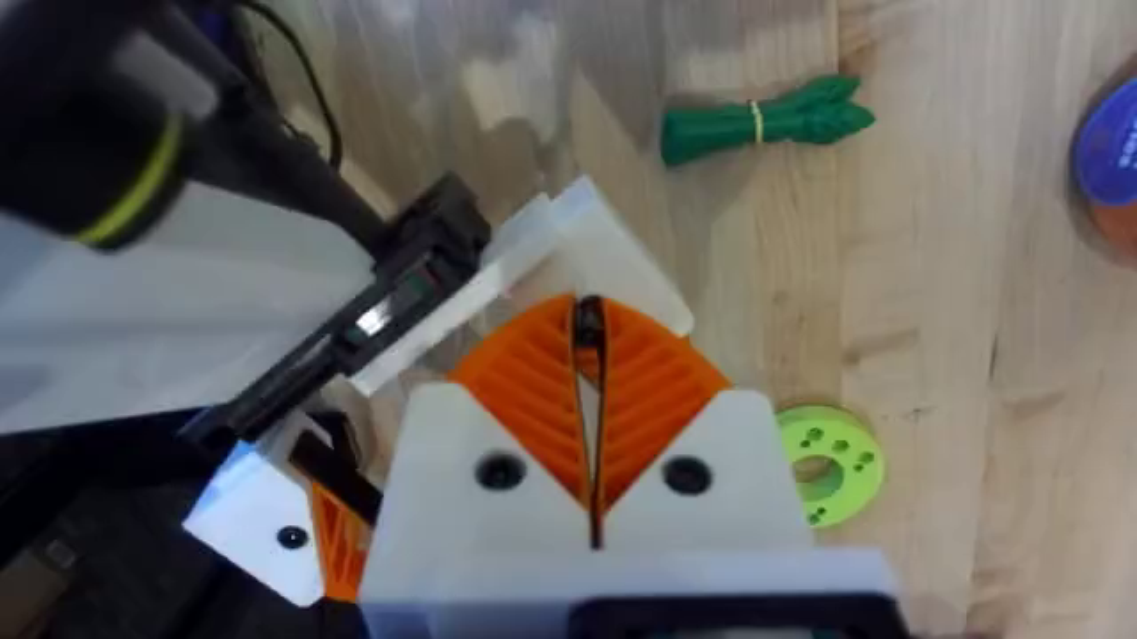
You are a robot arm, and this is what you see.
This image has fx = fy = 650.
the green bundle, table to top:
29 millimetres.
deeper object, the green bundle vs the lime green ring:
The lime green ring.
